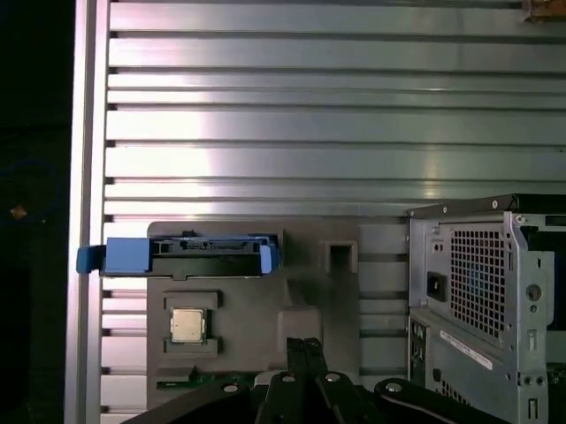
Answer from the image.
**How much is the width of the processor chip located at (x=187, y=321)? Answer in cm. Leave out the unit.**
3.3

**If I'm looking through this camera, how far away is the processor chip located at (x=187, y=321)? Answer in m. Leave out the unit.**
0.343

